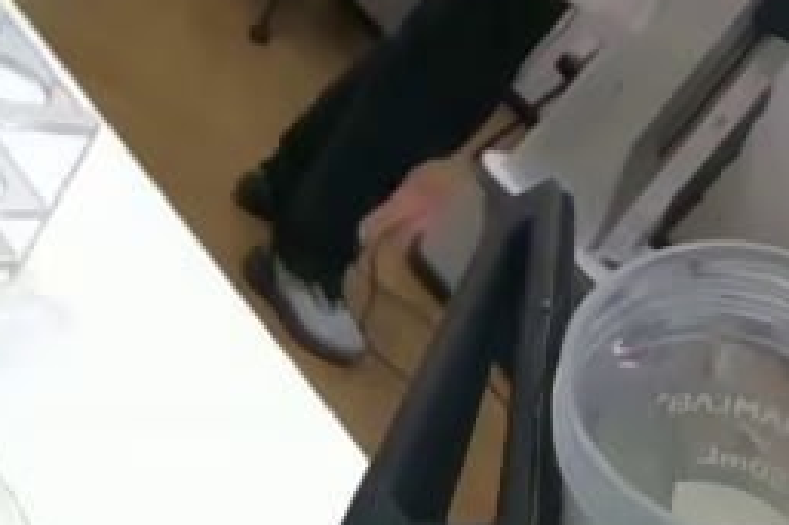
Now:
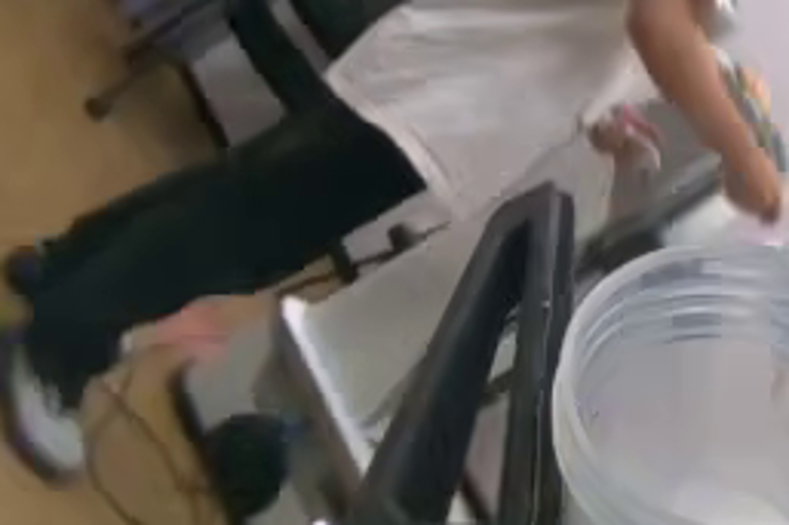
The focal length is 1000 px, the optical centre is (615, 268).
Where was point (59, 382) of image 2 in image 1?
[321, 281]
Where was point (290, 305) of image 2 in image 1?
[489, 159]
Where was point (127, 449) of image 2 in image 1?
[394, 323]
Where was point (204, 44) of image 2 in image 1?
out of view
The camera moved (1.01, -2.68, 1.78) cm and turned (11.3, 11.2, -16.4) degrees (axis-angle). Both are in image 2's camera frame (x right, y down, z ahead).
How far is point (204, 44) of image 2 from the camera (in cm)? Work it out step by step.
Same point in image 1: out of view, so can't triangulate
Estimated depth ≈ 314.1 cm
